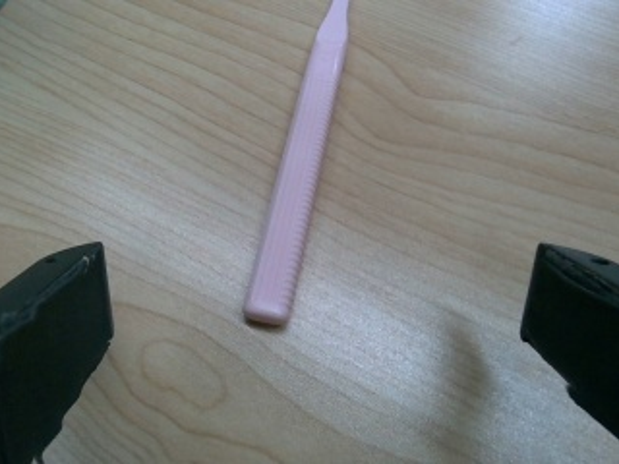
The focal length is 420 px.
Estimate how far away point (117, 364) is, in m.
0.111
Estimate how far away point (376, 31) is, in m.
0.166
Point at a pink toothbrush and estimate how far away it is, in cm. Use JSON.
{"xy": [267, 304], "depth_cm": 11.0}
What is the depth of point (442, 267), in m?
0.121
